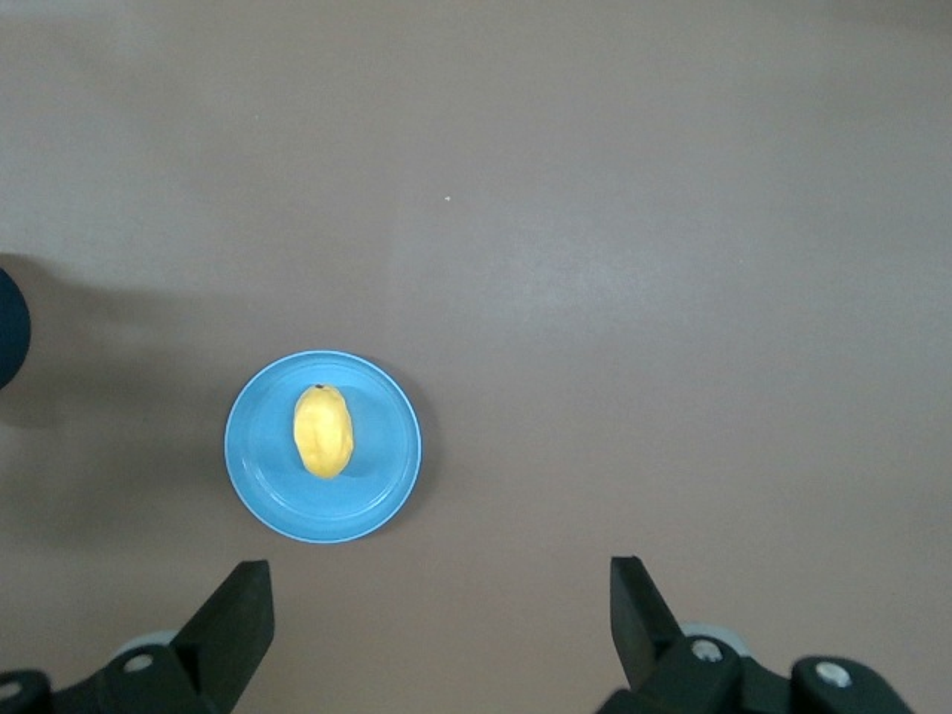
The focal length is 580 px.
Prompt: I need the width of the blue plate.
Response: Around 0.196 metres

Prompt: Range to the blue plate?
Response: Around 0.598 metres

